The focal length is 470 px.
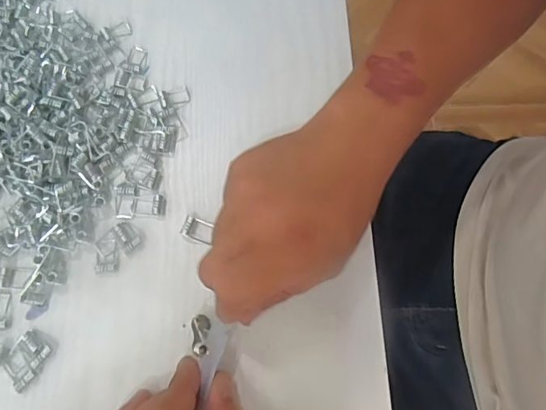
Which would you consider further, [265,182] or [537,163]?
[537,163]

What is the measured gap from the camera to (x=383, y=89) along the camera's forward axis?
0.972 ft

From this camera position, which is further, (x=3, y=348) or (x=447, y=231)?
(x=447, y=231)

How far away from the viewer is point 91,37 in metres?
0.351

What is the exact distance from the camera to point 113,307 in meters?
0.308

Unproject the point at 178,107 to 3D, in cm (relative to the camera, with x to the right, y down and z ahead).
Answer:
(-7.2, -7.6, 34.3)

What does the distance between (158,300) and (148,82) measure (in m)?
0.162

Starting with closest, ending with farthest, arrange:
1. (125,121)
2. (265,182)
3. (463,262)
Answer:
(265,182)
(125,121)
(463,262)

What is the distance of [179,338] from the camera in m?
0.306

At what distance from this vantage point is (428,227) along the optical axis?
1.567ft

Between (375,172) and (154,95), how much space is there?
0.175 m

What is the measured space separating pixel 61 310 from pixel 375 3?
117.9 cm

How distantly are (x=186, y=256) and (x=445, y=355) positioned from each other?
0.244 meters

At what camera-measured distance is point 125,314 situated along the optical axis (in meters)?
0.308

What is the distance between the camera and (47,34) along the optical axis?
0.349m

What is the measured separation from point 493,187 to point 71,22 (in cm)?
40.3

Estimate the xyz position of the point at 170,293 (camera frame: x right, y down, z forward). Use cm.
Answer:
(-6.8, 5.6, 31.3)

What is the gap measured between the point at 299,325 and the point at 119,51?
0.244 m

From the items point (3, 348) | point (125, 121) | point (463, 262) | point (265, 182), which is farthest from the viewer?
point (463, 262)

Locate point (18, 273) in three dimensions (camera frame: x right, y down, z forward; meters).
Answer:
(-0.170, 0.044, 0.311)

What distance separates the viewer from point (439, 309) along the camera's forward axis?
1.397 ft

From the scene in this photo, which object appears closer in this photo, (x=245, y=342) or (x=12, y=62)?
(x=245, y=342)

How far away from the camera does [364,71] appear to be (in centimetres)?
30.4
